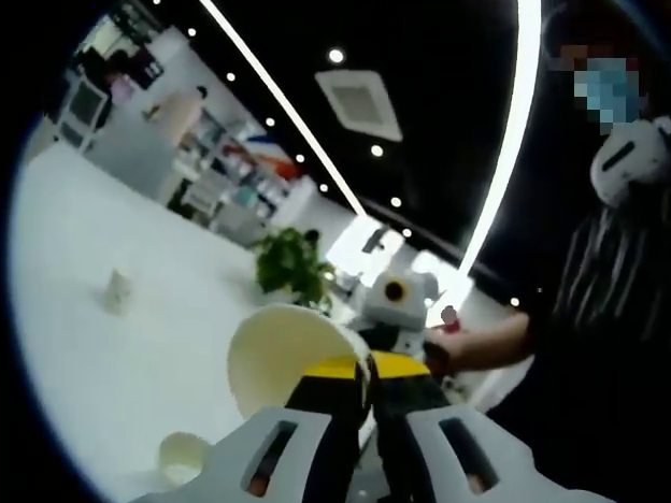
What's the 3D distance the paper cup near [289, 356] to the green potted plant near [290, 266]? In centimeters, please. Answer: Around 65.1 centimeters
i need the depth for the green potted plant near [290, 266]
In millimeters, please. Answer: Around 761 millimeters
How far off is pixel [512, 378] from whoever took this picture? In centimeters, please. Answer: Around 293.0 centimeters
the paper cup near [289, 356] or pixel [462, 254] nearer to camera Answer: The paper cup near [289, 356]
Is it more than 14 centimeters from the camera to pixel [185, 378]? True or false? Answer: True
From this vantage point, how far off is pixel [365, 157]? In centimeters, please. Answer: Around 406.6 centimeters
